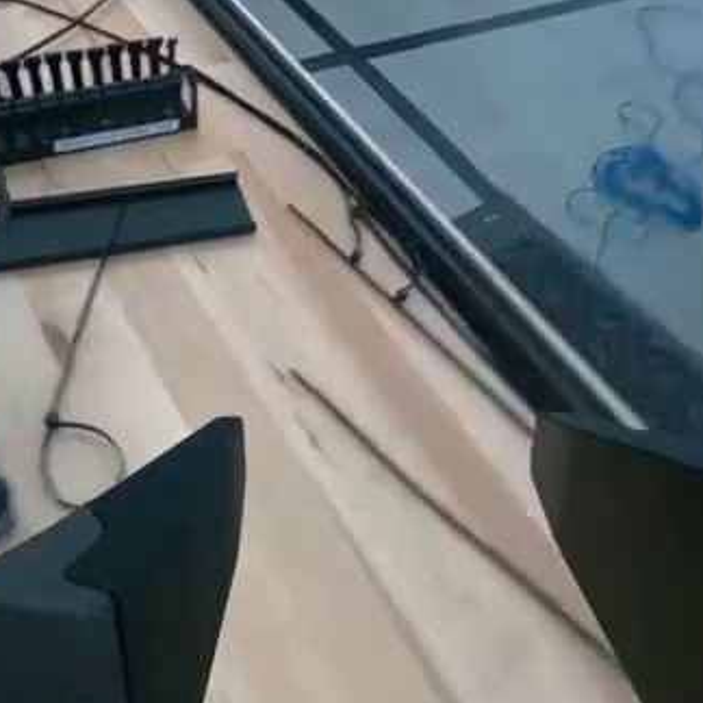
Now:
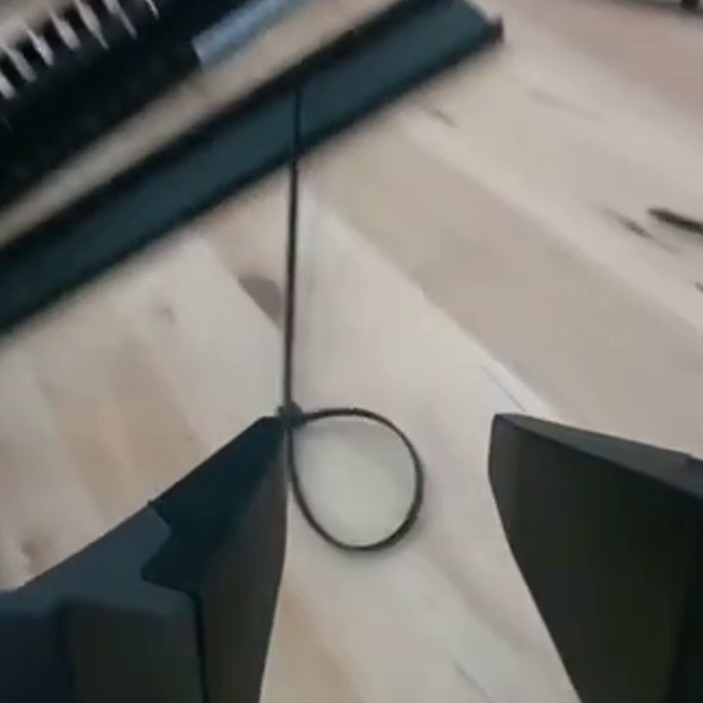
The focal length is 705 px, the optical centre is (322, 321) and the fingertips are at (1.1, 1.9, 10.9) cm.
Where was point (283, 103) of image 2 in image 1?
[110, 213]
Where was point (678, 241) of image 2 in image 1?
[296, 389]
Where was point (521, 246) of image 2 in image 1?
[219, 363]
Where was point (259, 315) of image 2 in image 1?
[47, 352]
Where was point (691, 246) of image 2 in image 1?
[300, 394]
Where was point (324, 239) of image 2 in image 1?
[106, 315]
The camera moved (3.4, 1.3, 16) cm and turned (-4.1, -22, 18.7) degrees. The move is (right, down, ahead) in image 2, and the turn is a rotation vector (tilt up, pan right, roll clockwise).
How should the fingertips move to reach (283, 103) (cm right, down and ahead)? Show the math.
Same point in image 1: (110, 213)
Lens distortion: small
Corrected for the turn = (110, 213) rotated by (4.1, 22, -18.7) degrees = (351, 196)
Shift in y = 196 - 103 = 93 px
Pixels from centre = 196 - 321 = -125 px
Depth = (focal length × move down - pixels from centre × move ahead) / shift = (705 × 1.3 - (-125) × 16) / 93 = (916.5 - (-2000)) / 93 = 2916.5 / 93 = 31.4 cm
Right of the camera = (x - centre x) × depth / focal length = (283 - 322) × 31.4 / 705 = -1.7 cm
Down from the camera = (y - centre y) × depth / focal length = (103 - 321) × 31.4 / 705 = -9.7 cm
From the fingertips = (right, down, depth) - fingertips = (-1.7, -9.7, 31.4) - (1.1, 1.9, 10.9) = (-2.8, -11.6, 20.5) cm
Would the fingertips close on that exact spot? no
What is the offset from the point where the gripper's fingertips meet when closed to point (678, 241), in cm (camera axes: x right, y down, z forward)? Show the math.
Same point in image 1: (296, 389)
Lens distortion: small
Corrected for the turn = (296, 389) rotated by (4.1, 22, -18.7) degrees = (588, 300)
Shift in x = 588 - 678 = -90 px
Pixels from centre = 588 - 322 = 266 px
Depth = (focal length × move right - pixels from centre × move ahead) / shift = (705 × 3.4 - 266 × 16) / (-90) = (2397 - 4256) / (-90) = -1859 / (-90) = 20.7 cm
Right of the camera = (x - centre x) × depth / focal length = (678 - 322) × 20.7 / 705 = 10.5 cm
Down from the camera = (y - centre y) × depth / focal length = (241 - 321) × 20.7 / 705 = -2.3 cm
From the fingertips = (right, down, depth) - fingertips = (10.5, -2.3, 20.7) - (1.1, 1.9, 10.9) = (9.4, -4.2, 9.8) cm
Would the fingertips close on that exact spot? no
